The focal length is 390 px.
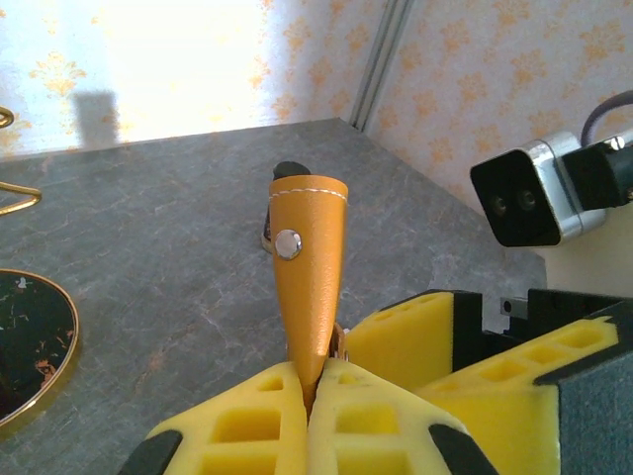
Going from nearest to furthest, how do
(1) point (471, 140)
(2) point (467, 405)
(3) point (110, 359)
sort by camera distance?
1. (2) point (467, 405)
2. (3) point (110, 359)
3. (1) point (471, 140)

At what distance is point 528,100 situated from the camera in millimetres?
611

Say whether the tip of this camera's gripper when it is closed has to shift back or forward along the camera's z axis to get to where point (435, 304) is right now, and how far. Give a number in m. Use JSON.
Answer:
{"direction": "forward", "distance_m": 0.091}

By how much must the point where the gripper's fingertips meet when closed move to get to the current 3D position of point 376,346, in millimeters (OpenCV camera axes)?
(28, 15, 84)

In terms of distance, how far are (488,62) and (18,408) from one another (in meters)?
0.745

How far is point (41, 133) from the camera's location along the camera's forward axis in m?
0.491

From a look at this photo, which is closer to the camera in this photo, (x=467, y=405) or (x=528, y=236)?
(x=467, y=405)

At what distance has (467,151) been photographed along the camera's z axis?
709 mm

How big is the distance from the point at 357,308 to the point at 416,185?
0.335m

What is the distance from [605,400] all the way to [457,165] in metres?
0.701

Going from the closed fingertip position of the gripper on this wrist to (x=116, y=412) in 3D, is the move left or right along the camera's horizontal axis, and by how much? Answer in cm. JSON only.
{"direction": "left", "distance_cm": 14.8}

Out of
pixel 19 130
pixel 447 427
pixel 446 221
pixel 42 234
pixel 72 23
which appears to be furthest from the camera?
pixel 446 221

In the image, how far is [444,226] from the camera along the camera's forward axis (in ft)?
1.985

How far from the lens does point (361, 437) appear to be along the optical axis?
5.9cm

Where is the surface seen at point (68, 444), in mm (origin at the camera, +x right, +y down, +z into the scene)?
(-168, 143, 267)

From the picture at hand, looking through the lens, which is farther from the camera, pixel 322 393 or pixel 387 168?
pixel 387 168

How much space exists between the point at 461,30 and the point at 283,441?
762mm

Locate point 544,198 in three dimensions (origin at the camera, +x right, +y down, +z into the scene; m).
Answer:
(0.089, -0.015, 0.147)

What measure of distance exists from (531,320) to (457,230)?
468 mm

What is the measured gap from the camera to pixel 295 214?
0.278ft

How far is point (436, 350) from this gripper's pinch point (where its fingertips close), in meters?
0.108

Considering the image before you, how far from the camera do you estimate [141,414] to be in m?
0.293

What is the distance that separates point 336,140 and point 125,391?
0.573m

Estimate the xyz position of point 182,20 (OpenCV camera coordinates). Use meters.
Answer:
(-0.173, -0.292, 0.517)

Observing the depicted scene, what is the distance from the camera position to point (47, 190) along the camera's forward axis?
1.478ft

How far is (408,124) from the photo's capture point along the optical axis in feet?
2.587

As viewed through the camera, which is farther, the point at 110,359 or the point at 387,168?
the point at 387,168
